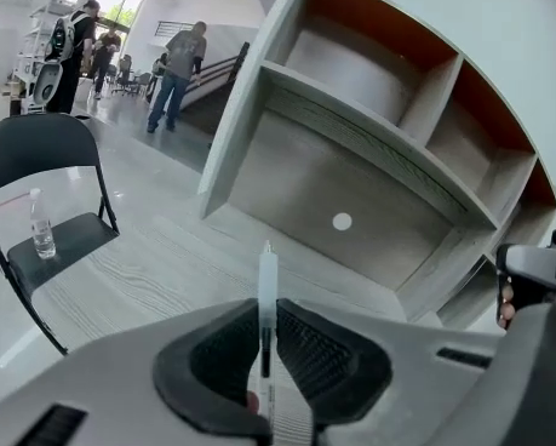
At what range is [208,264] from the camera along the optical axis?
303 mm

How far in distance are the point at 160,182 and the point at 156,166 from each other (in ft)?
0.583

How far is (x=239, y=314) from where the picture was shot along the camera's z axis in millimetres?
85

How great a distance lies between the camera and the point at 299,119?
0.382 meters

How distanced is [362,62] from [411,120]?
0.173m

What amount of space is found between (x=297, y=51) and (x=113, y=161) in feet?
7.785

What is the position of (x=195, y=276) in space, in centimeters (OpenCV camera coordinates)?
(-13.0, 8.8, 27.1)

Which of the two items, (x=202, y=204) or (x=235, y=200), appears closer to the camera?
(x=202, y=204)

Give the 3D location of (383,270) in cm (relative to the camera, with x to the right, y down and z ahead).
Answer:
(32.5, 14.9, 51.9)

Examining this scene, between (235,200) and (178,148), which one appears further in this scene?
(178,148)

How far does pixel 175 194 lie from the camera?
170.3 cm

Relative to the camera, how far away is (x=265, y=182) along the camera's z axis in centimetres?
47.0

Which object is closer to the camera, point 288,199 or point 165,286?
point 165,286

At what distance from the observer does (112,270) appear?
198 mm

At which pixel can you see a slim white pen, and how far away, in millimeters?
[268, 282], 105 millimeters

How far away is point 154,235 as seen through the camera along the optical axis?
11.39 inches

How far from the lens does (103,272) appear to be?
18.9 cm

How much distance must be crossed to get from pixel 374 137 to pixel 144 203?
1.748 m
